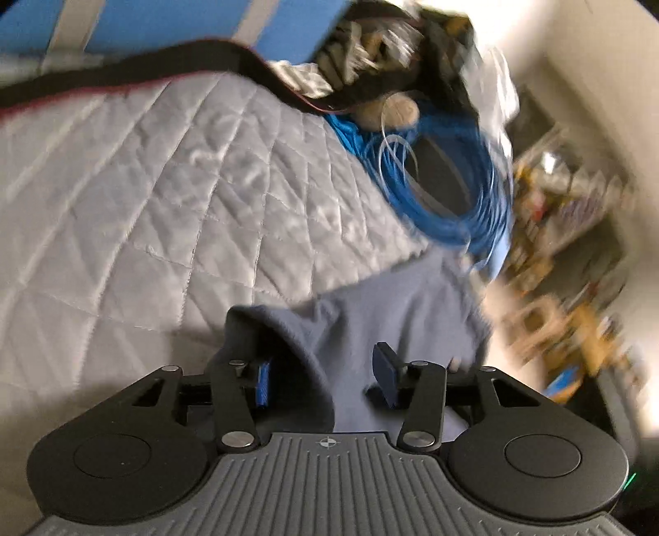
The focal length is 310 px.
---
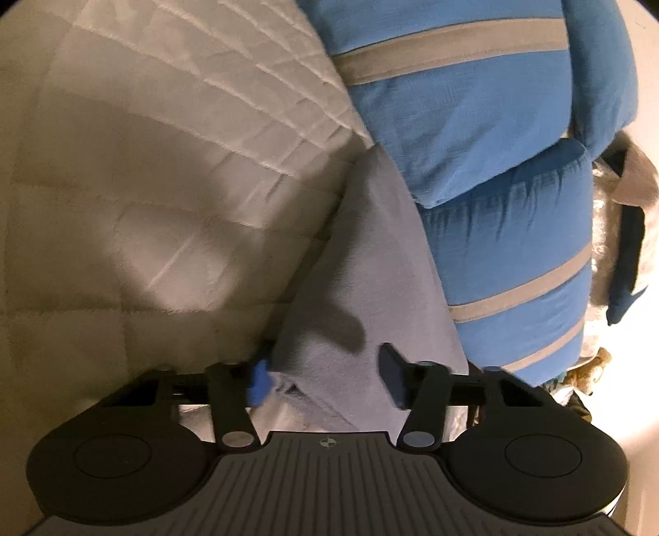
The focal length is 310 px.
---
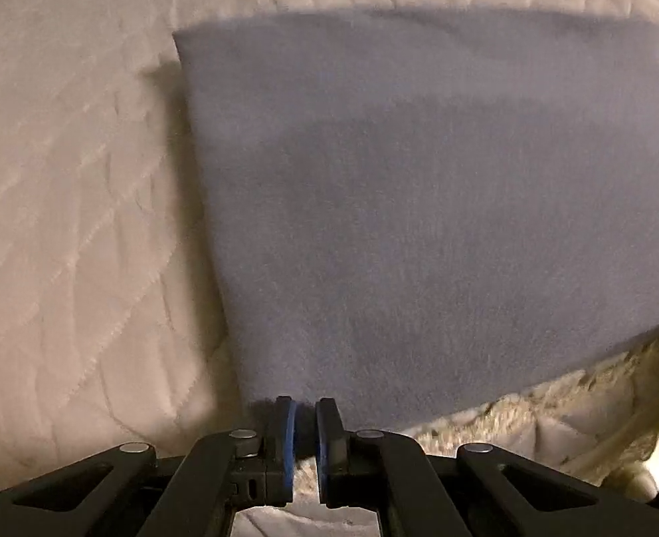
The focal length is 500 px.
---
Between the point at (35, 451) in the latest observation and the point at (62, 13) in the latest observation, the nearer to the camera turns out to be the point at (35, 451) in the latest observation.
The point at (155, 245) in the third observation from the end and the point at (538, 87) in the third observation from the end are 14.9 ft apart.
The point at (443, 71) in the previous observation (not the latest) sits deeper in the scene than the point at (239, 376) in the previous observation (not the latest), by 0.5 ft.
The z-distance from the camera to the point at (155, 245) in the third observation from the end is 0.5 ft.
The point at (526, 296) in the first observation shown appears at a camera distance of 9.6 ft.
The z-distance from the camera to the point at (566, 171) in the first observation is 8.3 ft.
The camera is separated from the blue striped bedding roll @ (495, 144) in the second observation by 1.0 ft.
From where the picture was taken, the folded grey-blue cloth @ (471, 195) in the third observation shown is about 0.6 ft away.
